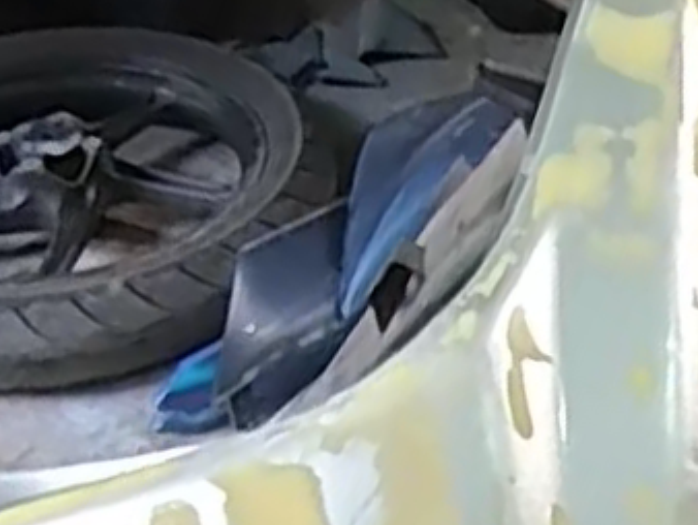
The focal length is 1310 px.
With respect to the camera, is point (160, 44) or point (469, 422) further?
point (160, 44)

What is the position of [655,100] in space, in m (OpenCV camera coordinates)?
(0.085, -0.045, 0.362)

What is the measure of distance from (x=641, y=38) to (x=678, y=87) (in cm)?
2.2

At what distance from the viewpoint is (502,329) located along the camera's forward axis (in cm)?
32.9

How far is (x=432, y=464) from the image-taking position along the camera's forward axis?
0.317 m

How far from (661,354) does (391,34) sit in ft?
3.774

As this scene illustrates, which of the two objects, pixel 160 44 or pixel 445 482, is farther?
pixel 160 44

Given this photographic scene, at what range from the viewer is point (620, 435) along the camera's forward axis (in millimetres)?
322

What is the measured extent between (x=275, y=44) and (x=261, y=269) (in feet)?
2.039

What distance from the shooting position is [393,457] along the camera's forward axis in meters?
0.319

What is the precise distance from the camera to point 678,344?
0.332 m

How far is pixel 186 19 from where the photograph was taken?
4.854ft

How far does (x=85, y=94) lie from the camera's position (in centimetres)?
129.7

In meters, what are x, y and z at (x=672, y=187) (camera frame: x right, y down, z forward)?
(0.087, -0.020, 0.350)

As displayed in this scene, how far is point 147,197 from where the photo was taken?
1.225 meters

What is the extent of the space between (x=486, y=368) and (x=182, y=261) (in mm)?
709

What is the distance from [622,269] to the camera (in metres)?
0.340

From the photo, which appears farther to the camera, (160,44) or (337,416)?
(160,44)

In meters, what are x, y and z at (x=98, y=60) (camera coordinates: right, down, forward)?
(-0.241, -0.193, 1.295)

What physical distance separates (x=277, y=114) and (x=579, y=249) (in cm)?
89.3

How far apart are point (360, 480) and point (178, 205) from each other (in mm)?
946
